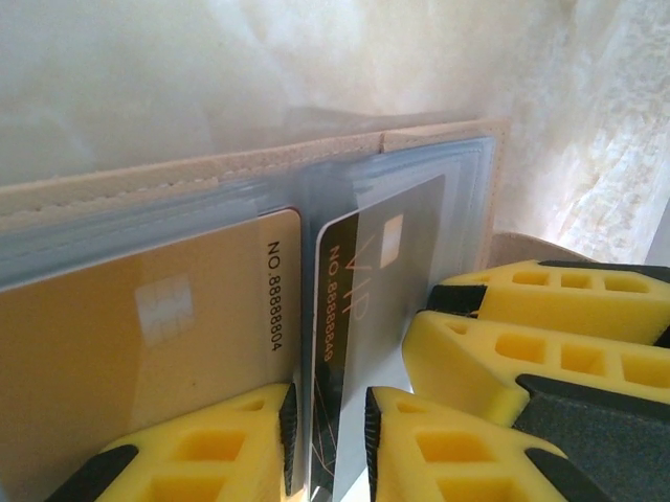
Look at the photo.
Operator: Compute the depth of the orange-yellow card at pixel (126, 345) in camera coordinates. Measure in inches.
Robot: 2.5 inches
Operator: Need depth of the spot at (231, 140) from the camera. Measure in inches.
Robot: 2.9 inches
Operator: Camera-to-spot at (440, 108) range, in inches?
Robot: 4.4 inches
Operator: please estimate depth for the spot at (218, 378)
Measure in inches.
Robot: 3.0 inches
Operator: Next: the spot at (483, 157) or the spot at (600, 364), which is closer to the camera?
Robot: The spot at (600, 364)
